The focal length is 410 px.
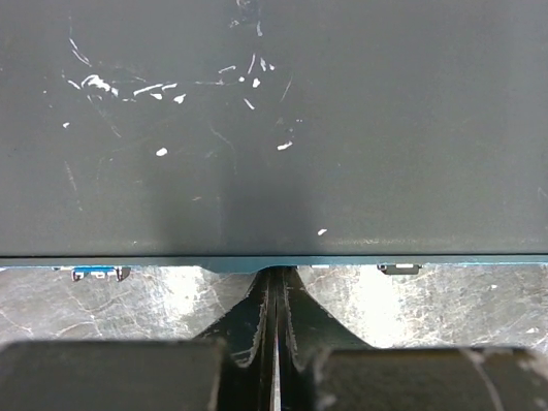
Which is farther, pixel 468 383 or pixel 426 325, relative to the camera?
pixel 426 325

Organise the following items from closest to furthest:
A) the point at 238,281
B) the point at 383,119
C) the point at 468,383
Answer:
the point at 468,383 → the point at 383,119 → the point at 238,281

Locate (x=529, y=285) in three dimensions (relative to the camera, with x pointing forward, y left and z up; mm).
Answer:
(156, -102, -32)

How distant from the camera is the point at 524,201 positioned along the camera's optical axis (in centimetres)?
10.8

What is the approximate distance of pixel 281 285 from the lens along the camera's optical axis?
0.114m

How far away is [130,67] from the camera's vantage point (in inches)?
4.00

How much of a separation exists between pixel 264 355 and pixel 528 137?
90mm

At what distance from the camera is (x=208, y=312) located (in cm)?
15.3

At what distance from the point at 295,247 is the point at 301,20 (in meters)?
0.058

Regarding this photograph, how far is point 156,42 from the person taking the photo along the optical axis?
0.101 metres

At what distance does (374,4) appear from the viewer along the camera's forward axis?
102 millimetres

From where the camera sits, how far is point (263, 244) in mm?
107

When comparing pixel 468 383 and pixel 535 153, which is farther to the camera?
pixel 535 153

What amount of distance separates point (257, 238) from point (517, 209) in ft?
0.234

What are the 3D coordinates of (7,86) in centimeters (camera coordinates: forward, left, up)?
(10.1, 6.6, 2.9)

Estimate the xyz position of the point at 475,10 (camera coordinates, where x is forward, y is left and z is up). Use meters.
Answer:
(0.103, -0.051, 0.050)

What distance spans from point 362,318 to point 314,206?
0.070 metres

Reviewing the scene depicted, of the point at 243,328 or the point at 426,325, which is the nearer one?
the point at 243,328

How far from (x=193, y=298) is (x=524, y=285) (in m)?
0.130

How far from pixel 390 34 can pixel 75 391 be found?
10.2cm

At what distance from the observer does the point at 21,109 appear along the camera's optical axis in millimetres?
102

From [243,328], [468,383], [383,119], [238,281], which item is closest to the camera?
[468,383]

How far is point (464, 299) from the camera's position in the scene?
15.6cm
